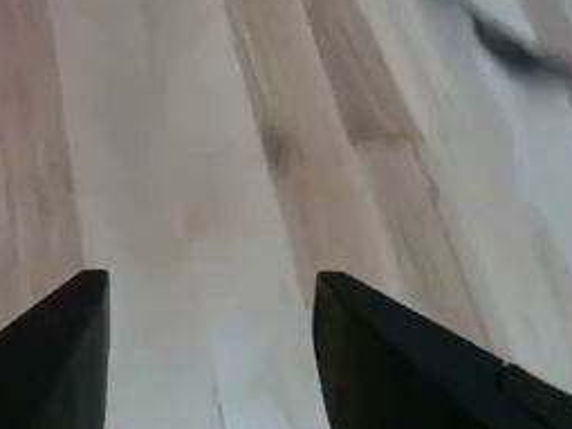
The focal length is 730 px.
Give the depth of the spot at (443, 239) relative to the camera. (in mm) ~346 millimetres
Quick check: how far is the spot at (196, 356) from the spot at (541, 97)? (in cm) ~24 centimetres
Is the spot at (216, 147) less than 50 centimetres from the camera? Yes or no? Yes
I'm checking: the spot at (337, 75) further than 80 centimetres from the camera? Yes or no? No
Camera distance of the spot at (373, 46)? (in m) ~0.39 metres
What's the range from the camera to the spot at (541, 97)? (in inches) ~16 inches
